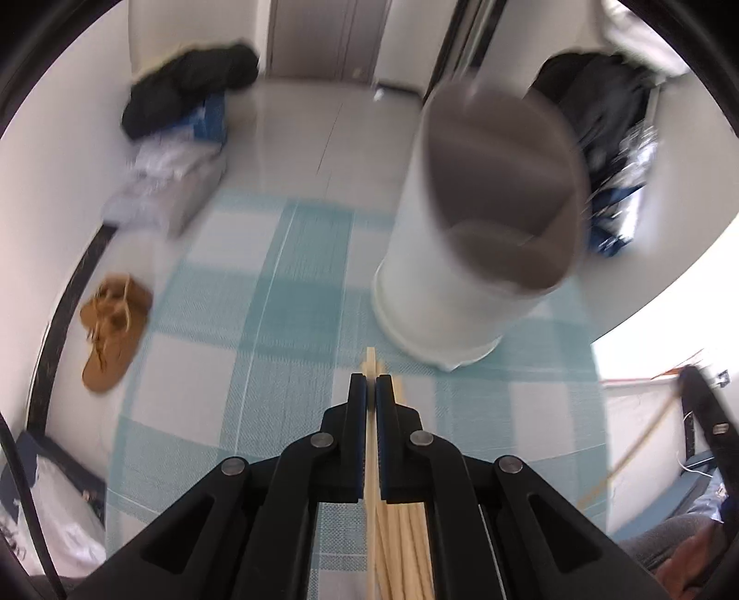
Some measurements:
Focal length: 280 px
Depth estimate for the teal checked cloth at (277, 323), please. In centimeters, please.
20.6
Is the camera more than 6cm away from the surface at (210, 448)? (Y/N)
Y
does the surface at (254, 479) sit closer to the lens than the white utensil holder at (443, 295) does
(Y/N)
Y
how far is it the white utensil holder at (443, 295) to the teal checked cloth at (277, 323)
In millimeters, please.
121
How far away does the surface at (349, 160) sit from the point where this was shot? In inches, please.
41.4
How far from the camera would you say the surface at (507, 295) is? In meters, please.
0.141
